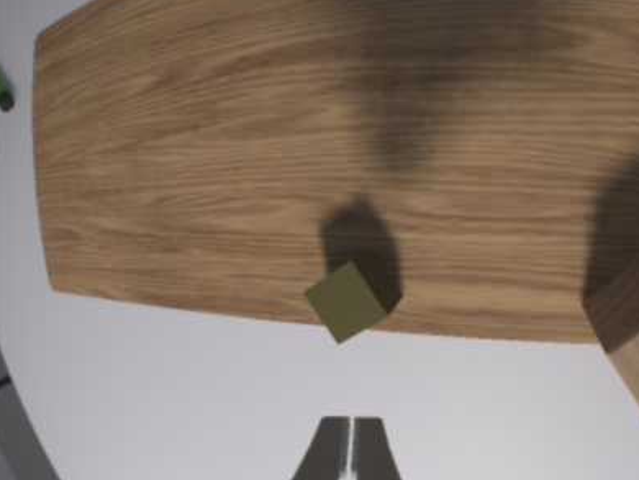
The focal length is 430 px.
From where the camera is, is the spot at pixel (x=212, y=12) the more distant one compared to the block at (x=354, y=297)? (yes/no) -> Yes.
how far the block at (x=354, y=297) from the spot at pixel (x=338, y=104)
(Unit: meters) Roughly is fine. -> Roughly 0.08 meters.
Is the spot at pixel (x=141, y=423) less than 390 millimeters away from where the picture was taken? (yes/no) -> Yes.
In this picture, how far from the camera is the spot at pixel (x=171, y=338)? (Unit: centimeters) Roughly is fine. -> Roughly 25 centimeters.
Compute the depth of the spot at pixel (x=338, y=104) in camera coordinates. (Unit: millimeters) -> Roughly 177 millimeters.
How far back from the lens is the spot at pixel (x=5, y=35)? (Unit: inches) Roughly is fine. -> Roughly 11 inches.
